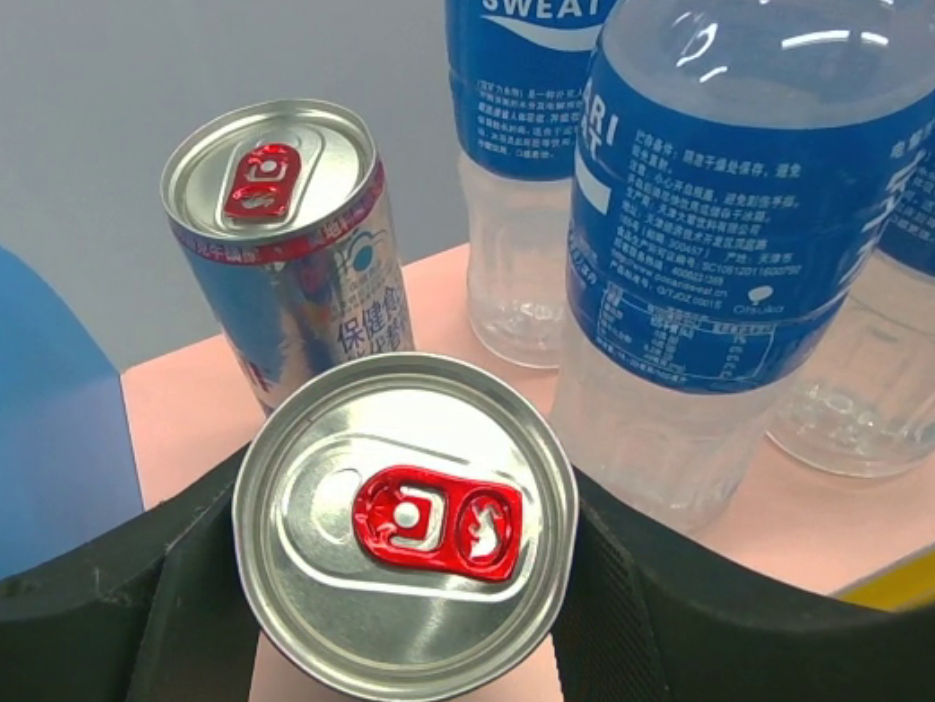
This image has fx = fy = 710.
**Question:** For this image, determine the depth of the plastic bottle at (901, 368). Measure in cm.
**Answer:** Approx. 19.9 centimetres

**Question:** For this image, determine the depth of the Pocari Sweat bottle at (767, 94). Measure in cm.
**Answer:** Approx. 11.0 centimetres

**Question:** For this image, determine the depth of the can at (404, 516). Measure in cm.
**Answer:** Approx. 10.4 centimetres

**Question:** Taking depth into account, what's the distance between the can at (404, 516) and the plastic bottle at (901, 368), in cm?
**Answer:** Approx. 17.2 centimetres

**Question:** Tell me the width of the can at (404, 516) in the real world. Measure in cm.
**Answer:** Approx. 5.1 centimetres

